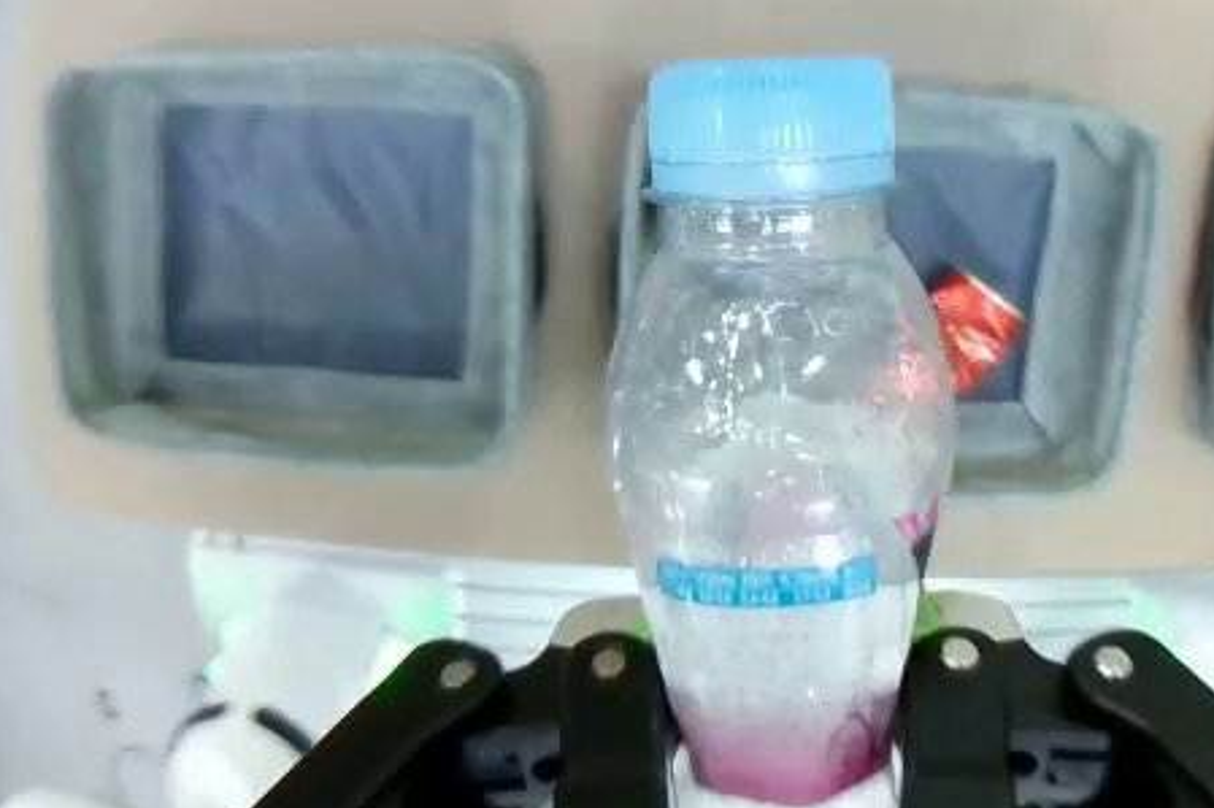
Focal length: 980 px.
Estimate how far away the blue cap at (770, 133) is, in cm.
10.7
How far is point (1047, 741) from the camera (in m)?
0.10
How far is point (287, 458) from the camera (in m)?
0.49
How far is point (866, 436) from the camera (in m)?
0.10
